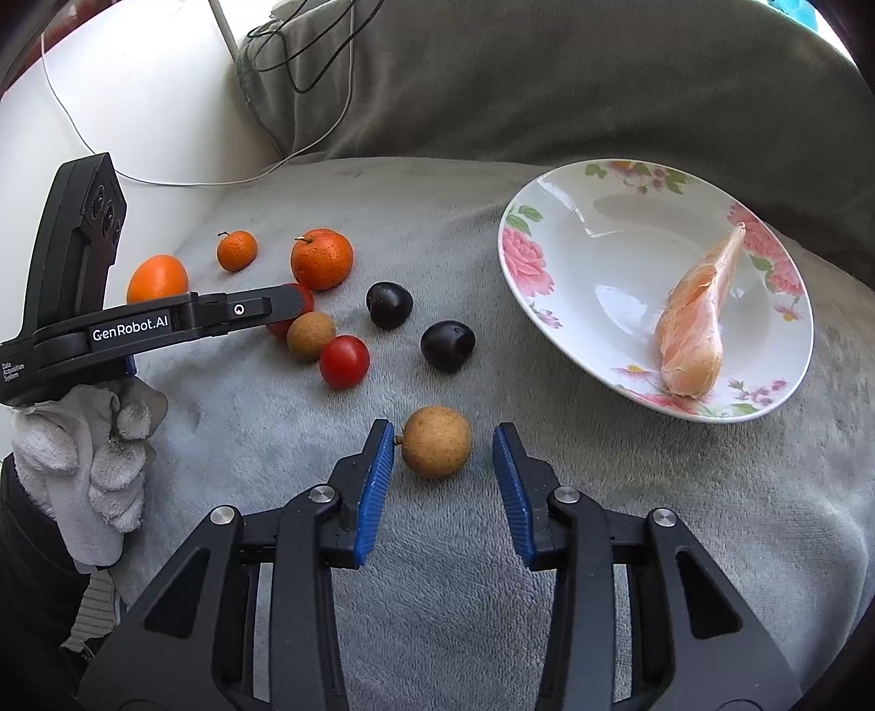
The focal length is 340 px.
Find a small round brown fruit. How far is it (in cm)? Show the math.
Pixel: (436, 440)
Edge pixels: (435, 405), (435, 477)
Span in pixels = 477 − 405 = 72 px
Physical span ≈ 2.6 cm
Distance = focal length × physical span / span in pixels = 340 × 2.6 / 72 = 12.3 cm
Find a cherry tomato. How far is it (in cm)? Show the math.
Pixel: (344, 361)
Edge pixels: (344, 335), (344, 388)
Span in pixels = 388 − 335 = 53 px
Physical span ≈ 2.4 cm
Distance = focal length × physical span / span in pixels = 340 × 2.4 / 53 = 15.4 cm
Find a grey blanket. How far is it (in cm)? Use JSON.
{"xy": [442, 623], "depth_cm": 8.9}
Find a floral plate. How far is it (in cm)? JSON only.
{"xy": [596, 240], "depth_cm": 17.3}
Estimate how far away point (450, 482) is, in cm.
12.4
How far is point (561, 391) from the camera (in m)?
0.14
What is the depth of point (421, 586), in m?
0.10
